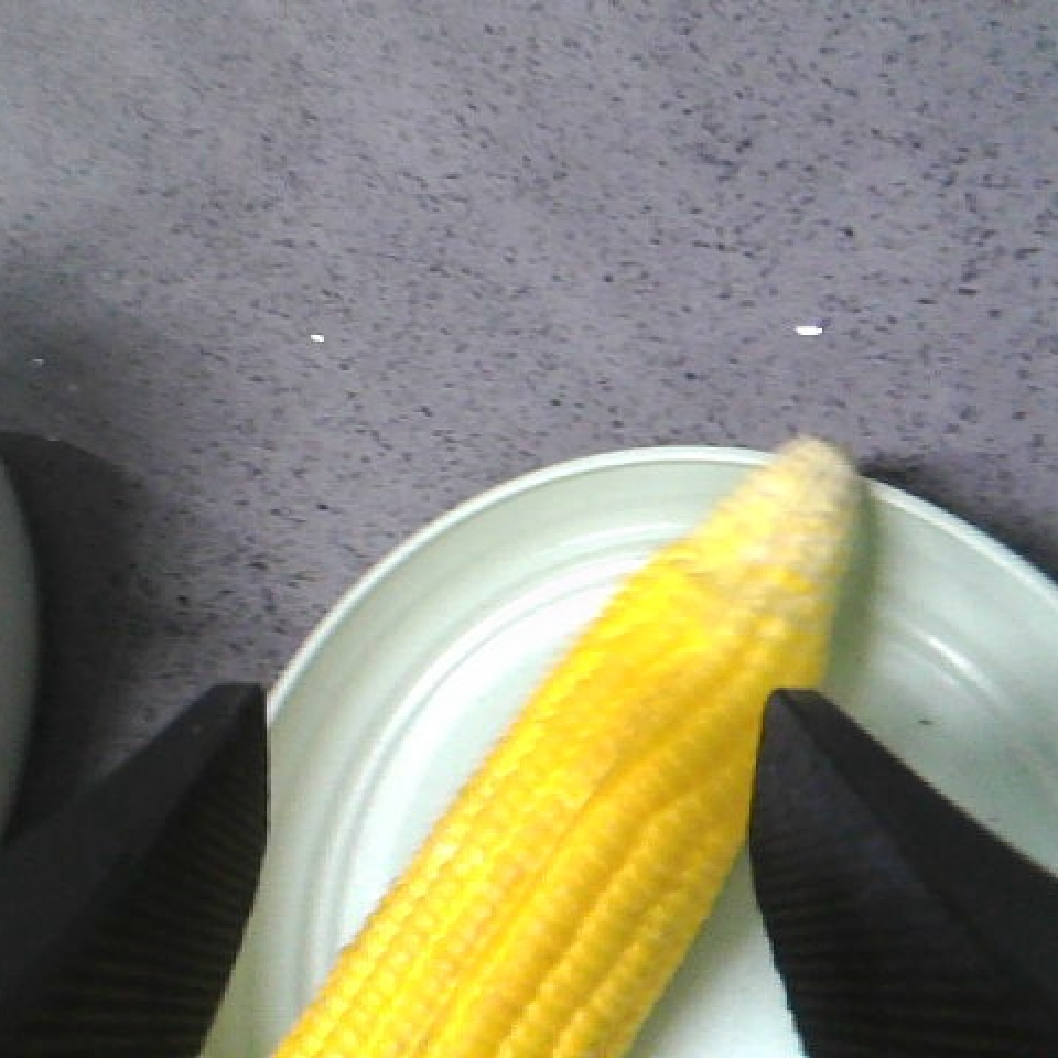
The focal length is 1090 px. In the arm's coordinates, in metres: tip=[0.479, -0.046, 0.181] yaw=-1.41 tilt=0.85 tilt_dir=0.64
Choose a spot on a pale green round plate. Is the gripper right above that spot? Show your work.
Pale green round plate: pixel (990, 682)
Where the gripper would land: (710, 816)
Gap right in the image ≈ 0.042 m
Gap up in the image ≈ 0.024 m
Image right, in the arm's axes = (cos(yaw), sin(yaw)) = (cos(-1.41), sin(-1.41)) = (0.160, -0.987)
Image up, in the arm's axes = (-sin(yaw), cos(yaw)) = (0.987, 0.160)
Move = gap right × image right + gap up × image up = 0.042 × (0.160, -0.987) + 0.024 × (0.987, 0.160) = (0.030, -0.038) m
New position = tip + move = (0.479, -0.046) + (0.030, -0.038) = (0.509, -0.084) m
Length of the move = √(0.030² + (-0.038)²) = 0.048 m
Lined up (within 0.02 m)? 0.048 ≥ 0.02, so no
